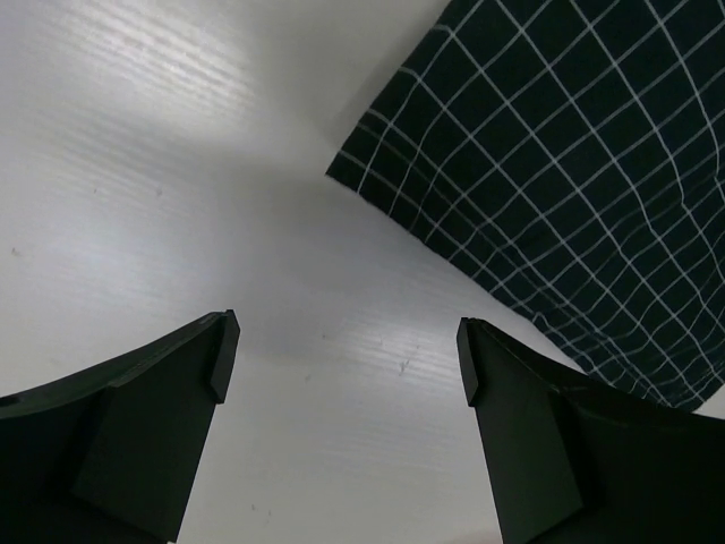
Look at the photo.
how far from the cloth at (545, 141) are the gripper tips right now approximately 4.3 in
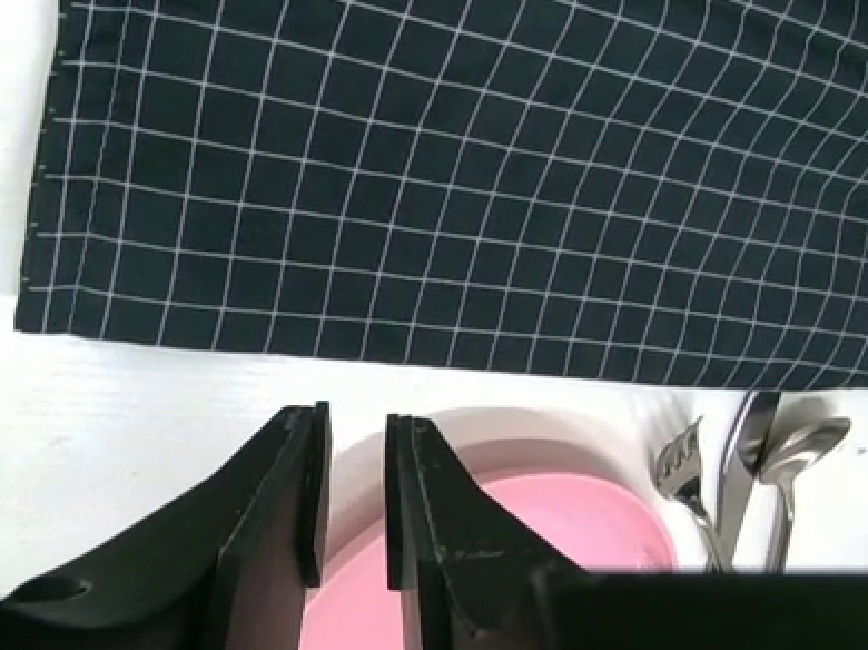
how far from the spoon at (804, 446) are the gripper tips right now approximately 13.9 in
